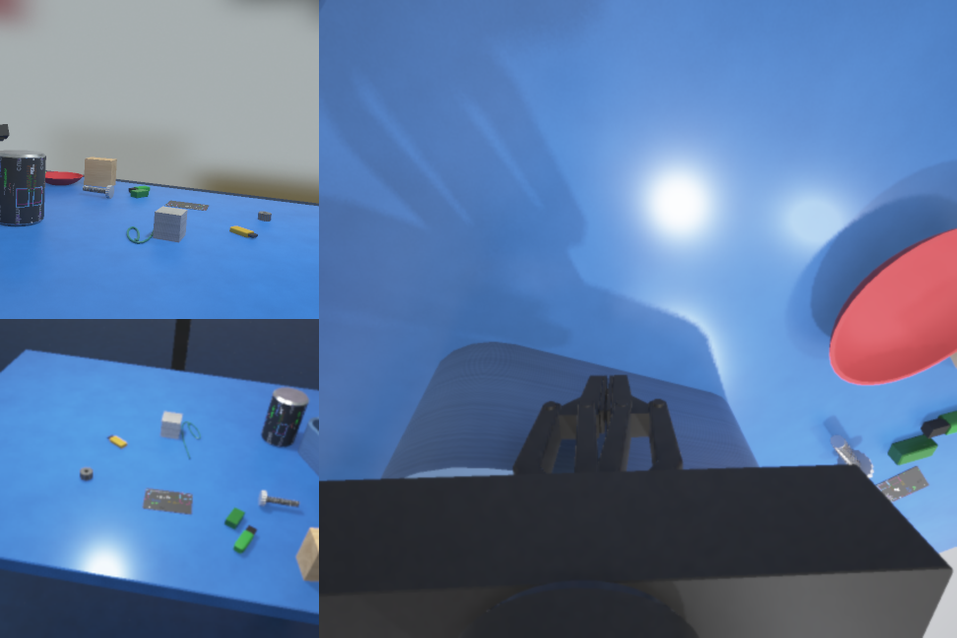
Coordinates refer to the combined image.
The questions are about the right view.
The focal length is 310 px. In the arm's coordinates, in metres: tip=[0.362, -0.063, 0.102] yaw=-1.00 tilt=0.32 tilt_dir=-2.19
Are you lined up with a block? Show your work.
Block: pixel (912, 449)
Where the gripper would land: (604, 347)
Offset right in the picture ≈ 0.296 m
Offset up in the picture ≈ -0.164 m
Picture right, in the arm's axes = (cos(yaw), sin(yaw)) = (cos(-1.00), sin(-1.00)) = (0.540, -0.841)
Picture up, in the arm's axes = (-sin(yaw), cos(yaw)) = (0.841, 0.540)
Move = offset right × picture right + offset up × picture up = 0.296 × (0.540, -0.841) + (-0.164) × (0.841, 0.540) = (0.022, -0.337) m
Goal = tip + move = (0.362, -0.063) + (0.022, -0.337) = (0.384, -0.400) m
Distance to move = √(0.022² + (-0.337)²) = 0.338 m
Lined up (within 0.02 m)? 0.338 ≥ 0.02, so no
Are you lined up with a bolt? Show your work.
Bolt: pixel (850, 456)
Where the gripper would land: (604, 347)
Offset right in the picture ≈ 0.208 m
Offset up in the picture ≈ -0.138 m
Picture right, in the arm's axes = (cos(yaw), sin(yaw)) = (cos(-1.00), sin(-1.00)) = (0.540, -0.841)
Picture up, in the arm's axes = (-sin(yaw), cos(yaw)) = (0.841, 0.540)
Move = offset right × picture right + offset up × picture up = 0.208 × (0.540, -0.841) + (-0.138) × (0.841, 0.540) = (-0.004, -0.249) m
Goal = tip + move = (0.362, -0.063) + (-0.004, -0.249) = (0.358, -0.312) m
Distance to move = √((-0.004)² + (-0.249)²) = 0.249 m
Lined up (within 0.02 m)? 0.249 ≥ 0.02, so no
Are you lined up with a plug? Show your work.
Plug: pixel (940, 425)
Where the gripper would land: (604, 347)
Offset right in the picture ≈ 0.307 m
Offset up in the picture ≈ -0.129 m
Picture right, in the arm's axes = (cos(yaw), sin(yaw)) = (cos(-1.00), sin(-1.00)) = (0.540, -0.841)
Picture up, in the arm's axes = (-sin(yaw), cos(yaw)) = (0.841, 0.540)
Move = offset right × picture right + offset up × picture up = 0.307 × (0.540, -0.841) + (-0.129) × (0.841, 0.540) = (0.057, -0.328) m
Goal = tip + move = (0.362, -0.063) + (0.057, -0.328) = (0.419, -0.391) m
Distance to move = √(0.057² + (-0.328)²) = 0.333 m
Lined up (within 0.02 m)? 0.333 ≥ 0.02, so no
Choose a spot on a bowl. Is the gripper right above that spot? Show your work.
Bowl: pixel (900, 316)
Where the gripper would land: (604, 347)
Offset right in the picture ≈ 0.194 m
Offset up in the picture ≈ 0.004 m
Picture right, in the arm's axes = (cos(yaw), sin(yaw)) = (cos(-1.00), sin(-1.00)) = (0.540, -0.841)
Picture up, in the arm's axes = (-sin(yaw), cos(yaw)) = (0.841, 0.540)
Move = offset right × picture right + offset up × picture up = 0.194 × (0.540, -0.841) + 0.004 × (0.841, 0.540) = (0.108, -0.161) m
Goal = tip + move = (0.362, -0.063) + (0.108, -0.161) = (0.470, -0.224) m
Distance to move = √(0.108² + (-0.161)²) = 0.194 m
Lined up (within 0.02 m)? 0.194 ≥ 0.02, so no
